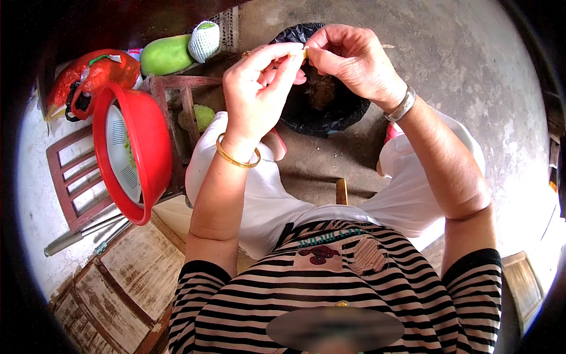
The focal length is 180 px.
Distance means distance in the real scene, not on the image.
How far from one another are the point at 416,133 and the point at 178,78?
656 millimetres

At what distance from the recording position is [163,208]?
48.69 inches

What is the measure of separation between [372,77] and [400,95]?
3.8cm

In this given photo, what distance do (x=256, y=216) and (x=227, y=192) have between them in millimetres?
143

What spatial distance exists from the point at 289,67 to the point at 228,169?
138 millimetres

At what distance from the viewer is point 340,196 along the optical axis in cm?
64.9

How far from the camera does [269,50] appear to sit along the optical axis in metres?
0.139

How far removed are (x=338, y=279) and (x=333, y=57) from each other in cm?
23.6

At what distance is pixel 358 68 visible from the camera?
146 mm

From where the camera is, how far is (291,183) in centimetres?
82.7

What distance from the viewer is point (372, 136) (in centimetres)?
63.8

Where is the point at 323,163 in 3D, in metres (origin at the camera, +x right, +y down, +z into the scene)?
(0.118, -0.069, 0.745)

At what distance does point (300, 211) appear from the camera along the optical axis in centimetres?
44.4

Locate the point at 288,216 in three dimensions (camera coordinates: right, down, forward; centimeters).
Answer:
(-1.5, 8.6, 41.2)

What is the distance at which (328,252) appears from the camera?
241 millimetres

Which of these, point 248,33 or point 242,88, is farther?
point 248,33

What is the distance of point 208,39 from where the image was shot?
0.430m

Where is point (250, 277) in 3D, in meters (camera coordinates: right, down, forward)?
(-0.057, 0.125, 0.202)

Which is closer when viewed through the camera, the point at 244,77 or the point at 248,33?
the point at 244,77

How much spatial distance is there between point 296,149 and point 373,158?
1.054 feet
